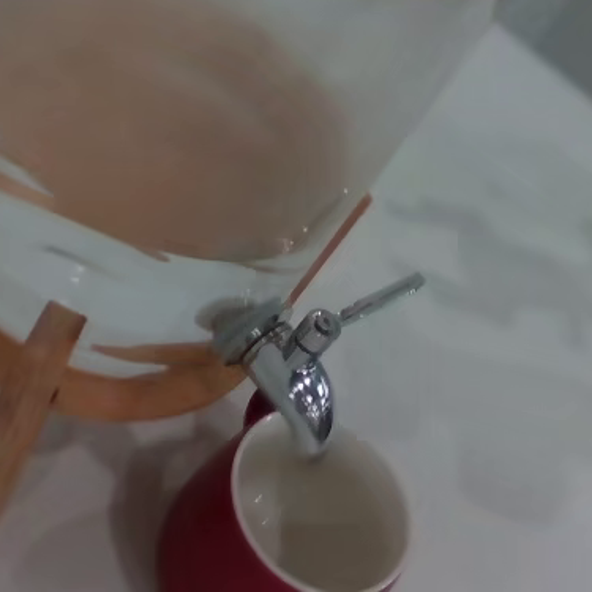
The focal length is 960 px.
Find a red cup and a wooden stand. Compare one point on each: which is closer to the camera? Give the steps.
Red cup: at (289, 517), depth ≈ 40.1 cm
Wooden stand: at (190, 379), depth ≈ 34.7 cm
Depths: 34.7 < 40.1
Answer: wooden stand
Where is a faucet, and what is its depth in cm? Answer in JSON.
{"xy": [278, 354], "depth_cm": 33.3}
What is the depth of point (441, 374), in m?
0.518
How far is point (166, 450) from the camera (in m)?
0.426
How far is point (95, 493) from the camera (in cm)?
40.1
